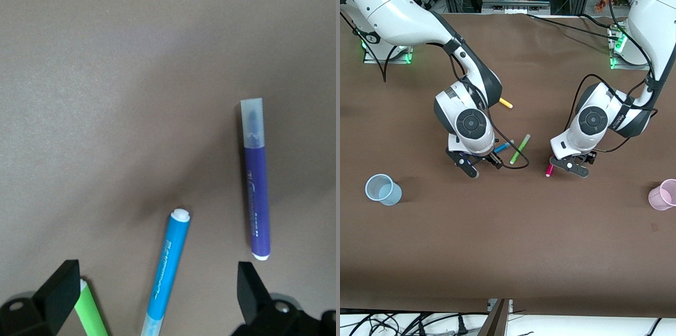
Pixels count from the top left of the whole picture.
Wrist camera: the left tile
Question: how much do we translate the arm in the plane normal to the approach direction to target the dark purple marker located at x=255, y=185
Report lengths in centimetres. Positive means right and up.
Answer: [7.0, 4.2]

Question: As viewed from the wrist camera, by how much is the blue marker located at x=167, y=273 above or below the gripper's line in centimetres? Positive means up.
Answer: -3.2

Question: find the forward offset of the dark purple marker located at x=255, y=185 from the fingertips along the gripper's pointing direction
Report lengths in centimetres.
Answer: 4.8

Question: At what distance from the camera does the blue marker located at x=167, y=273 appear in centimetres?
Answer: 22.2

